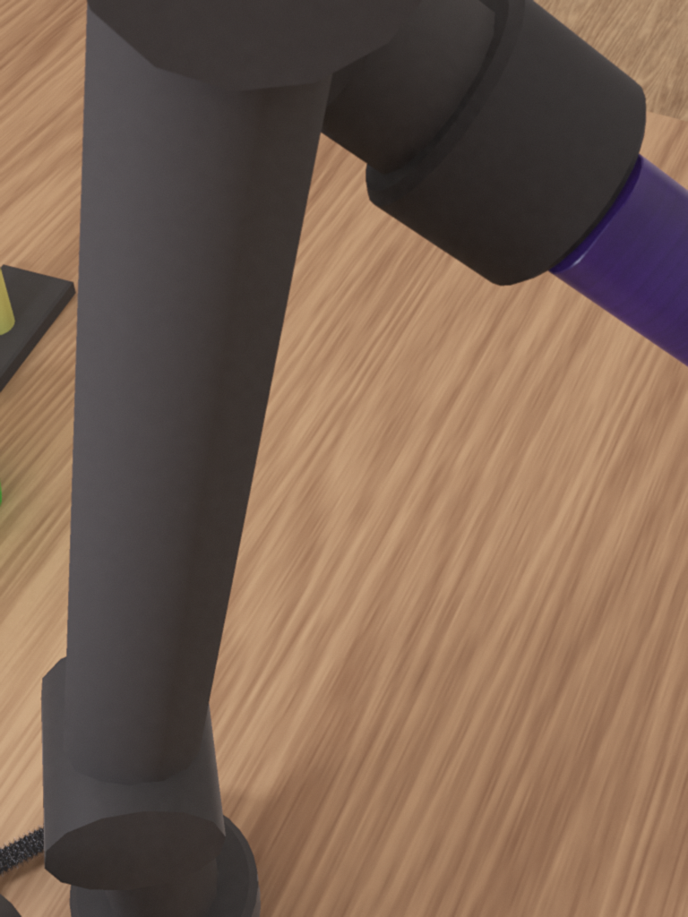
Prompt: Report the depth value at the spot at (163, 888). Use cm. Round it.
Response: 53 centimetres

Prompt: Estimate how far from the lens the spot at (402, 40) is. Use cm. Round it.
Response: 31 centimetres

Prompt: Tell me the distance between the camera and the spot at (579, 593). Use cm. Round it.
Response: 74 centimetres

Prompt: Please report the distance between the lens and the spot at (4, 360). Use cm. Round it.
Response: 85 centimetres

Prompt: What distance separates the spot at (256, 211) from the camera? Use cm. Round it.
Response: 27 centimetres

